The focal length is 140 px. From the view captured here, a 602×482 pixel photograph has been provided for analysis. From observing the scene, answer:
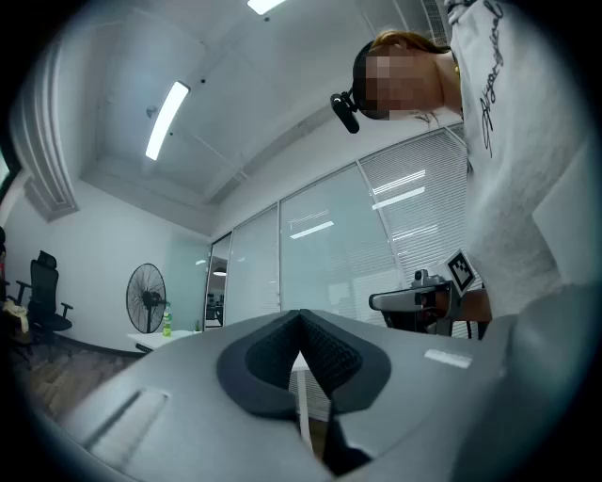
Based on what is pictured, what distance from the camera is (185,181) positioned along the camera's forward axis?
248.5 cm

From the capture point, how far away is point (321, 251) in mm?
1281

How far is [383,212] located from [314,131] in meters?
1.94

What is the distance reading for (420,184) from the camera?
934 millimetres

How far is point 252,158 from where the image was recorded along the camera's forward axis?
7.413ft

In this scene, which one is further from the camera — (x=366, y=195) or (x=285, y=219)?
(x=285, y=219)

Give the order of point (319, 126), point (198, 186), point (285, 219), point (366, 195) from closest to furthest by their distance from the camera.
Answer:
point (366, 195), point (285, 219), point (319, 126), point (198, 186)

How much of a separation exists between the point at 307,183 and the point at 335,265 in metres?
1.06

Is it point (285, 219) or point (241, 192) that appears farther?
point (241, 192)

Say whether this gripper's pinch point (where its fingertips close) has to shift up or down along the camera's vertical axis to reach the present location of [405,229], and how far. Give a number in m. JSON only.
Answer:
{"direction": "up", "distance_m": 0.137}

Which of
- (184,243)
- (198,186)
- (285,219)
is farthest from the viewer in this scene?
(198,186)

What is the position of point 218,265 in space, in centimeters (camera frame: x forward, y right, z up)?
(247.4, -159.5, -49.2)

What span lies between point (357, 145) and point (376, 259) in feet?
4.46

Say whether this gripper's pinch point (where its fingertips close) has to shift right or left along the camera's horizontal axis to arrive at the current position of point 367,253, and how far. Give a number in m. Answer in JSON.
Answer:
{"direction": "right", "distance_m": 0.501}

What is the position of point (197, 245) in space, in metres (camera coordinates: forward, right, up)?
(2.563, -2.182, -0.102)

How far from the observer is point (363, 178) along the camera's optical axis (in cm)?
127.3

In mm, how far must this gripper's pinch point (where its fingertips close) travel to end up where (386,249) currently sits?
1061

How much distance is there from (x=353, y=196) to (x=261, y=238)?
1246 millimetres

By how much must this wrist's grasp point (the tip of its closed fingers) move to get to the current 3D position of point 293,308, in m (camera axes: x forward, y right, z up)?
(1.127, -0.081, -0.577)

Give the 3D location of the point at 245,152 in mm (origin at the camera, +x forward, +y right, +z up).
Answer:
(2130, -984, 1533)

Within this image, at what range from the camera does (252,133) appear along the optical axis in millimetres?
1916

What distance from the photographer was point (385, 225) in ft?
3.35

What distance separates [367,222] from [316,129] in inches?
77.65

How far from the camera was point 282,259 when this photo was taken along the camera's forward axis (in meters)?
1.52

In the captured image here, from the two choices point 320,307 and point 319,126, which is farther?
point 319,126

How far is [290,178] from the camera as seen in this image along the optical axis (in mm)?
1933

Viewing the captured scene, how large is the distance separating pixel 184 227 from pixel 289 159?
2463 mm
